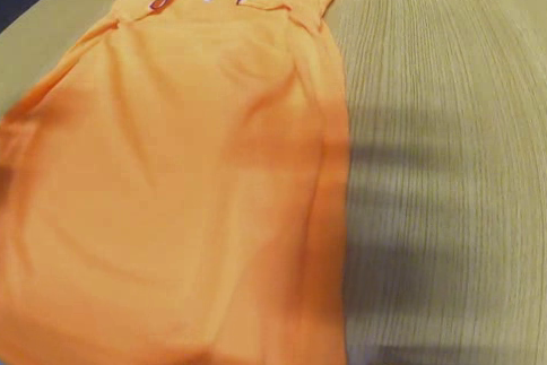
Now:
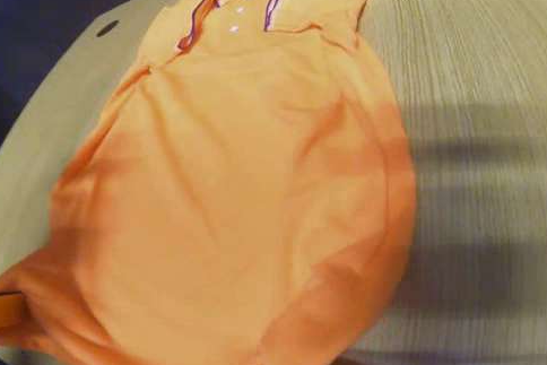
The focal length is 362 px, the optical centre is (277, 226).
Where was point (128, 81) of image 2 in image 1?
[93, 33]
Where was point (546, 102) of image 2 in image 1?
[485, 105]
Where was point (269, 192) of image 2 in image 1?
[208, 146]
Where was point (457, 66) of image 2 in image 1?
[408, 62]
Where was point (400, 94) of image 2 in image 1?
[349, 78]
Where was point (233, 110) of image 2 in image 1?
[189, 69]
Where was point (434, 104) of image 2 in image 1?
[379, 90]
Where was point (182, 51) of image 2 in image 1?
[153, 11]
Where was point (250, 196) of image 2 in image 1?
[189, 147]
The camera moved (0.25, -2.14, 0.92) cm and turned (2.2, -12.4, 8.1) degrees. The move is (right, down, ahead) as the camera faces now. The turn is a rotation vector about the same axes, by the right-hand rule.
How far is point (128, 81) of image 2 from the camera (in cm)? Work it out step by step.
Match in image 1: (93, 33)
Lens distortion: too large to triangulate
Depth by eye: about 32.7 cm
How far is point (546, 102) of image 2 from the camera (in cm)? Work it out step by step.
Match in image 1: (485, 105)
Lens distortion: too large to triangulate
Depth by eye: about 16.6 cm
